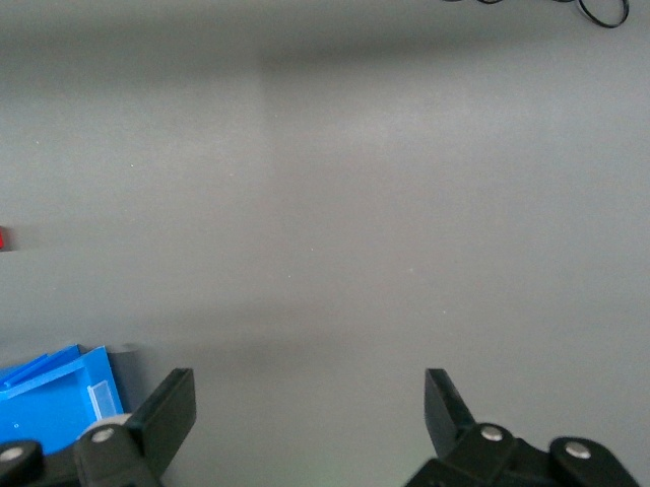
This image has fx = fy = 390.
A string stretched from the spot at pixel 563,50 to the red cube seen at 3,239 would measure 894mm.
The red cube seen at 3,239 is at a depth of 618mm.
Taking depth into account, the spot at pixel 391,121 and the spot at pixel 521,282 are 320mm apart.
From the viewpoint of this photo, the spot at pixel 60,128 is 589mm away.
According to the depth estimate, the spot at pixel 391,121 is 576mm from the camera.
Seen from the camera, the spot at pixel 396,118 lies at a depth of 576mm.
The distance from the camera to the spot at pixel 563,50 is 553mm.
